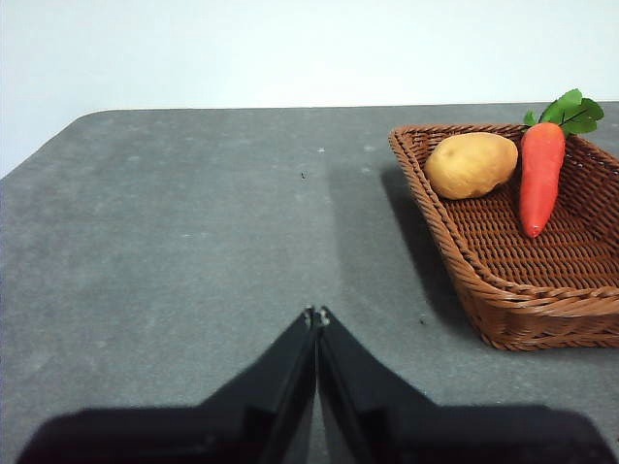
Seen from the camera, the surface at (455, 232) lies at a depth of 28 cm.
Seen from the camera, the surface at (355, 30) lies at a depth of 70 cm.
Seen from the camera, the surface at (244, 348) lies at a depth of 28 cm.
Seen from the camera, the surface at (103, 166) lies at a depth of 53 cm.
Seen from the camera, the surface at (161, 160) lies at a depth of 55 cm.
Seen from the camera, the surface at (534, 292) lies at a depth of 23 cm.
